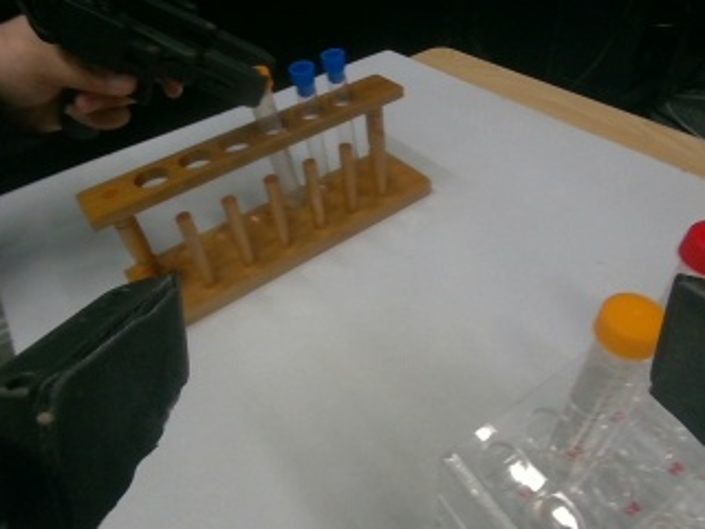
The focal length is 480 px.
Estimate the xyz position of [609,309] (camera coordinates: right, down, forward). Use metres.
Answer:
(0.085, 0.015, 0.155)

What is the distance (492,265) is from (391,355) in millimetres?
104

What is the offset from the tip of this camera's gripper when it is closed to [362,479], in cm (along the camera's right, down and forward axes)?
(-0.8, 10.3, 13.0)

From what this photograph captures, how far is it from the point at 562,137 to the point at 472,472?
1.234ft

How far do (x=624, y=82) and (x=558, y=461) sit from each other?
5.175 ft

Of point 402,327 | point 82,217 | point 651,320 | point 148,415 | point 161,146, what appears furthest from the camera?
point 161,146

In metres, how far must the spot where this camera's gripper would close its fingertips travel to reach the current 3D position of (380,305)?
0.21

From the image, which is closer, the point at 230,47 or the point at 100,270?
the point at 230,47

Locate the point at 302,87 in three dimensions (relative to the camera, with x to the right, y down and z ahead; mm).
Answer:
(-33, -120, 325)

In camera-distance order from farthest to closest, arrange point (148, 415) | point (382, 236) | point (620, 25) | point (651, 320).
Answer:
point (620, 25), point (382, 236), point (651, 320), point (148, 415)

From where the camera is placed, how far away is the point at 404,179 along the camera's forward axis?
0.40 metres

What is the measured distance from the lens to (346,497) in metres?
0.24

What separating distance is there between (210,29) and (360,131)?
8.33 inches

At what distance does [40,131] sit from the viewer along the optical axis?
331 mm

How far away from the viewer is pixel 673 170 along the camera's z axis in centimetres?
39.7

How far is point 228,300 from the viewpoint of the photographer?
1.098 ft

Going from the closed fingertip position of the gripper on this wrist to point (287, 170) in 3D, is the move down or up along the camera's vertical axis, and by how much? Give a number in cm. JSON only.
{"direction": "up", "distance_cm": 7.6}

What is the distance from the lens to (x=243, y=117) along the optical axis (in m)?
0.54

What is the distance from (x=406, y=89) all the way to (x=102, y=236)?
14.10 inches

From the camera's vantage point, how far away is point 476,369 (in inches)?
11.06

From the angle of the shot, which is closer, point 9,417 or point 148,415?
point 9,417

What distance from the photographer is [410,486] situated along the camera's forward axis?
9.35 inches

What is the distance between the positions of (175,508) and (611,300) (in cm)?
22.4

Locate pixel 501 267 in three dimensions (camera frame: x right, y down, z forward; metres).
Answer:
(0.106, 0.002, 0.337)

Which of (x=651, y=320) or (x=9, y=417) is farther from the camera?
(x=651, y=320)

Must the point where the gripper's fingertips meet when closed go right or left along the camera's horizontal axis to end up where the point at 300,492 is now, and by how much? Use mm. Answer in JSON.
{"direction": "left", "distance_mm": 39}

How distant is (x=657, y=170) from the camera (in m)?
0.40
